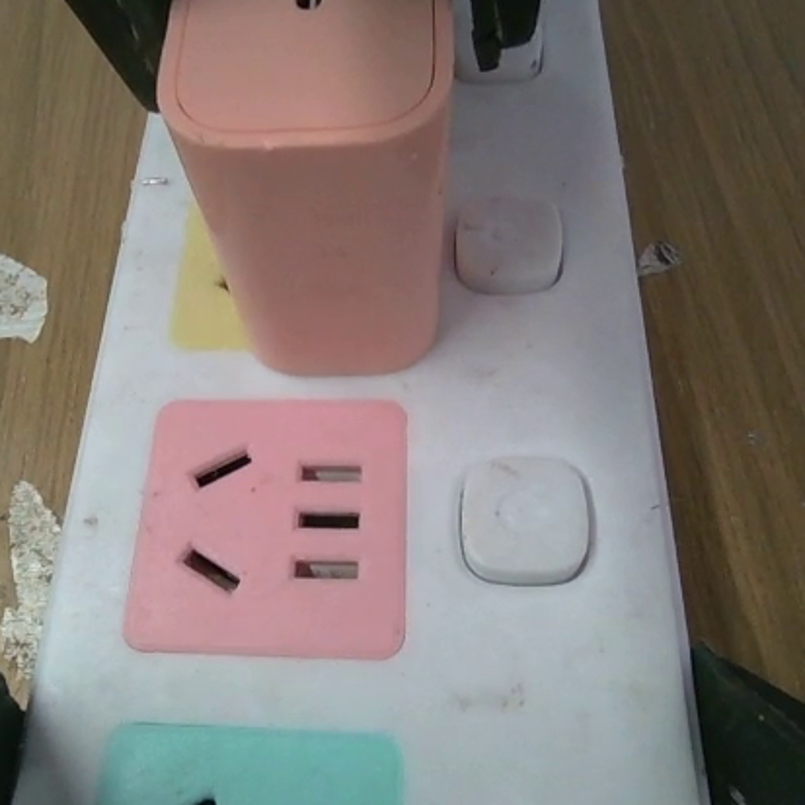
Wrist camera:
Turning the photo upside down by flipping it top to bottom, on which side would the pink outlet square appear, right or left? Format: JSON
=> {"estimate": "left"}
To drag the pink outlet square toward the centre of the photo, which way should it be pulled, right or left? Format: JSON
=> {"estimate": "right"}
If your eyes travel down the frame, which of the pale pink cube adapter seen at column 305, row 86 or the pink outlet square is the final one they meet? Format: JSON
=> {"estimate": "the pink outlet square"}
